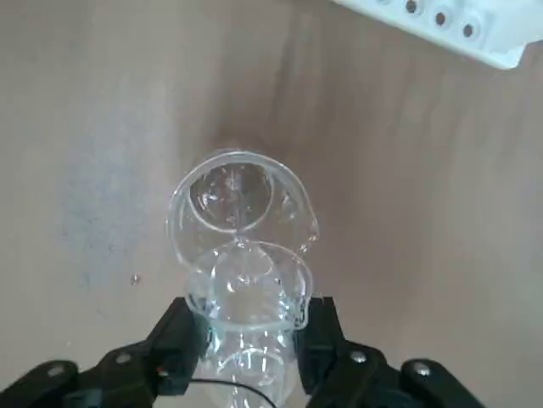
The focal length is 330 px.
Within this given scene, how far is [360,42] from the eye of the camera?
0.257 m

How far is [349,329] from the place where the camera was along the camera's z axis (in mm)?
325

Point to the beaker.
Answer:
[251, 289]

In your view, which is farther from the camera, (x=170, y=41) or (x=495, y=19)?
(x=495, y=19)

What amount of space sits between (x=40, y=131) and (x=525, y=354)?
1.757 feet

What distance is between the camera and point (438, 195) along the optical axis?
0.306 meters

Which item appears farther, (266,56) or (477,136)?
(477,136)

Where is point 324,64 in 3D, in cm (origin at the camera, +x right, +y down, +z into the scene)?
(4.0, -11.2, 25.7)

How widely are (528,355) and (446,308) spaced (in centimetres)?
14.2

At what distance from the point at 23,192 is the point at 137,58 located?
0.129 m

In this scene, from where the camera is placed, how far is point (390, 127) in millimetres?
280

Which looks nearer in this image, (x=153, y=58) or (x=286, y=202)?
(x=153, y=58)

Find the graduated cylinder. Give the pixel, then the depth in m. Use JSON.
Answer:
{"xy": [242, 200], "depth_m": 0.269}

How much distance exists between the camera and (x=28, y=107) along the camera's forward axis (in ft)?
0.743

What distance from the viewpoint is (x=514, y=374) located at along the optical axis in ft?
1.269

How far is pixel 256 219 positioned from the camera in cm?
27.6

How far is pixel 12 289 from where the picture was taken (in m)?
0.255

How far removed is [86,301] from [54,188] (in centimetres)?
9.5

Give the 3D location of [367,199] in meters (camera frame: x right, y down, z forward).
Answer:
(0.084, -0.007, 0.293)
